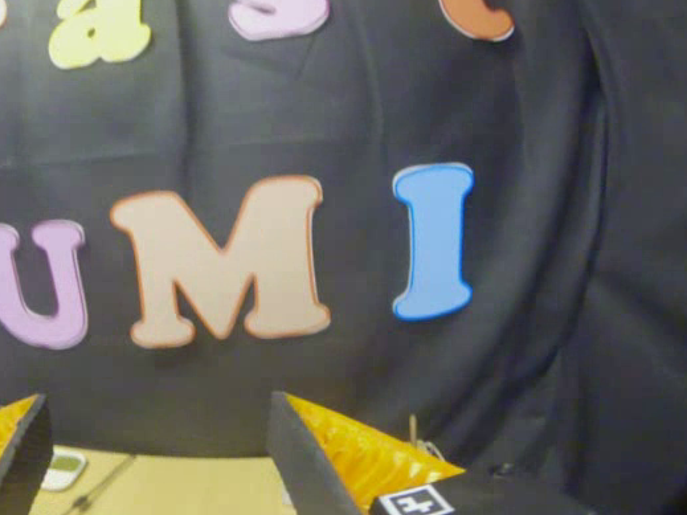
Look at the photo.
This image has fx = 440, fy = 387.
* **the point at <58, 150> depth estimate (millimeters):** 660
* **the point at <207, 277> distance to camera (millimeters):** 745
* **the point at <125, 81> or the point at <432, 90> farther away:** point at <432, 90>
* **estimated depth of the point at <282, 385> (millimeters):** 811
* **the point at <207, 277> to the point at <282, 385> dist (millimeters):** 292
